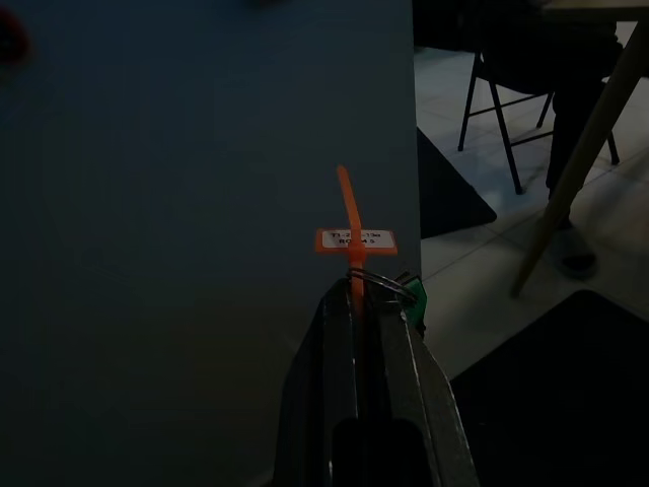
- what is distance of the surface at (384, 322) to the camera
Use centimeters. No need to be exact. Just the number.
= 9
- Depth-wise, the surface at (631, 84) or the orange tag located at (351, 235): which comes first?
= orange tag located at (351, 235)
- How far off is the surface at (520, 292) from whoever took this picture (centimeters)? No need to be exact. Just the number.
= 106
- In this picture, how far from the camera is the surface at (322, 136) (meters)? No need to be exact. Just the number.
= 0.47
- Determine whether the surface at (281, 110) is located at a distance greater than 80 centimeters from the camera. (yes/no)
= no
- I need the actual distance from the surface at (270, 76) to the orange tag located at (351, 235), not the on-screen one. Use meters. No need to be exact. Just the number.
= 0.33
